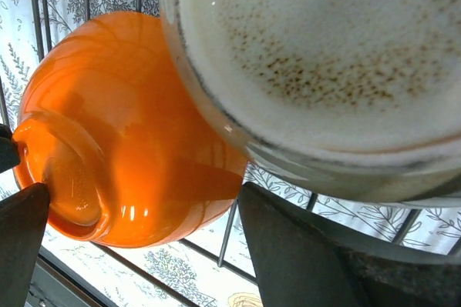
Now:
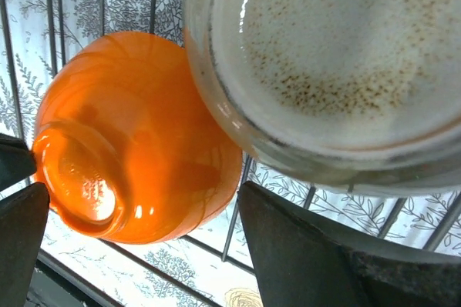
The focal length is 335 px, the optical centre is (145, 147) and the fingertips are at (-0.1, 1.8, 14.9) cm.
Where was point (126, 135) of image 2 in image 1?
[114, 127]
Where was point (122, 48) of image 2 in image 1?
[111, 29]
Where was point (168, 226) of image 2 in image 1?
[166, 228]
